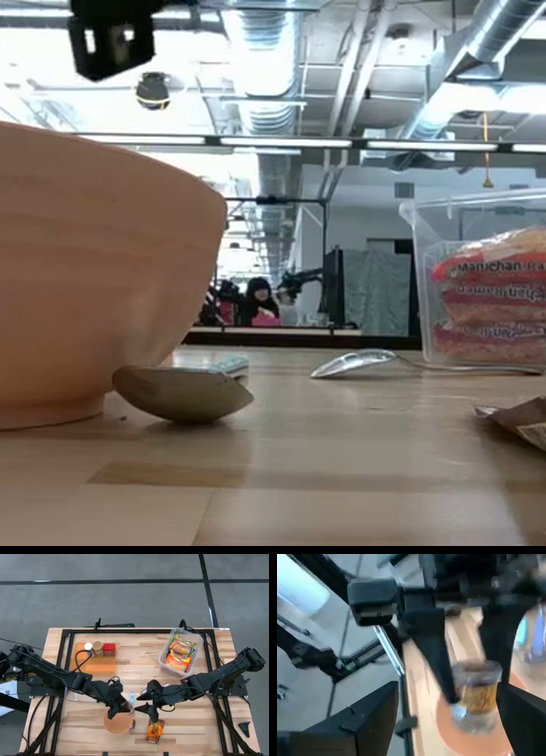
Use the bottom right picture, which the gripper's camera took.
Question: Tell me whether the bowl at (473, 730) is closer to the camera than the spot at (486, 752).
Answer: Yes.

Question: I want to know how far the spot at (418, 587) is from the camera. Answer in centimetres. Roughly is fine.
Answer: Roughly 15 cm.

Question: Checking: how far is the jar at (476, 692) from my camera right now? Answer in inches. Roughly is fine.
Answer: Roughly 6 in.

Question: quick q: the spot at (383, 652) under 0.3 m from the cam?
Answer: No.

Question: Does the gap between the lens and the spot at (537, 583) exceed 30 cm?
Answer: No.

